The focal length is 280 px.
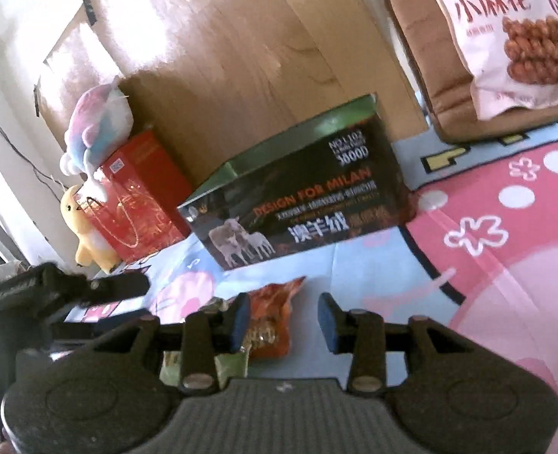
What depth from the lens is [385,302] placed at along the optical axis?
0.153m

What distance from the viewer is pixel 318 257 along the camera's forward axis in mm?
226

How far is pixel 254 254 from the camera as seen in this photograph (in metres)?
0.264

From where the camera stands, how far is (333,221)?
217 millimetres

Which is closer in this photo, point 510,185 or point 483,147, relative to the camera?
point 510,185

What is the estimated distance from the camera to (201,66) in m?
0.384

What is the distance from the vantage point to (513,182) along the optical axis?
0.516 feet

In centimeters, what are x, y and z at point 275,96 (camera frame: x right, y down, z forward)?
(-0.5, -19.6, 39.6)

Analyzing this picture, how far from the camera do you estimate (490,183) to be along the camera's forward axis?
0.174m

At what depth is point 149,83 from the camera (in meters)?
0.425

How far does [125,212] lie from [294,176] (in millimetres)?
382

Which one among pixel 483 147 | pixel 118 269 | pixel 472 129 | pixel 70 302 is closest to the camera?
pixel 70 302

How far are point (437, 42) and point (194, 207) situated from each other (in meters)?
0.359

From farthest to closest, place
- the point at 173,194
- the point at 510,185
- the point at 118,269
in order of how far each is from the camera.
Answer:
the point at 118,269
the point at 173,194
the point at 510,185

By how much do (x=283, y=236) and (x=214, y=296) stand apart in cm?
9.1

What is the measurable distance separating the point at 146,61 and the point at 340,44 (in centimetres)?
32.4

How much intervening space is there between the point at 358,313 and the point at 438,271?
0.083 meters

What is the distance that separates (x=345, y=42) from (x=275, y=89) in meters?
0.126

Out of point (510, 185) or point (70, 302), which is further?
point (510, 185)

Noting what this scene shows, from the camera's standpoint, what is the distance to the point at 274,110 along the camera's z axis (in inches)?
16.26

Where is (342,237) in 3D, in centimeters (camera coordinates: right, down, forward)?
(5.0, 0.8, 22.3)

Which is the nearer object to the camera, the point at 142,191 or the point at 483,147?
the point at 483,147

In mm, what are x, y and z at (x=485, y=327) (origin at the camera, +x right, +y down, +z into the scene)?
(98, 47, 103)
